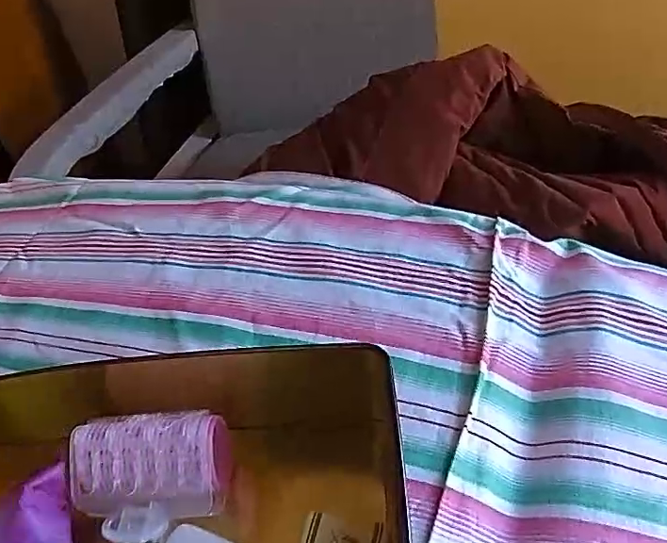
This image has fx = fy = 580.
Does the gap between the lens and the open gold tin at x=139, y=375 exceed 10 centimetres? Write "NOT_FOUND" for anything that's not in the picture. Yes
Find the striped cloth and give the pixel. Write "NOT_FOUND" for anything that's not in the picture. x=649, y=452
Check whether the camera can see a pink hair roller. Yes
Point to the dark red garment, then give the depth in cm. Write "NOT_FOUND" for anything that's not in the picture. x=601, y=169, 43.3 centimetres
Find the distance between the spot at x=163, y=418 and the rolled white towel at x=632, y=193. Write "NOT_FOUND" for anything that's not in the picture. NOT_FOUND
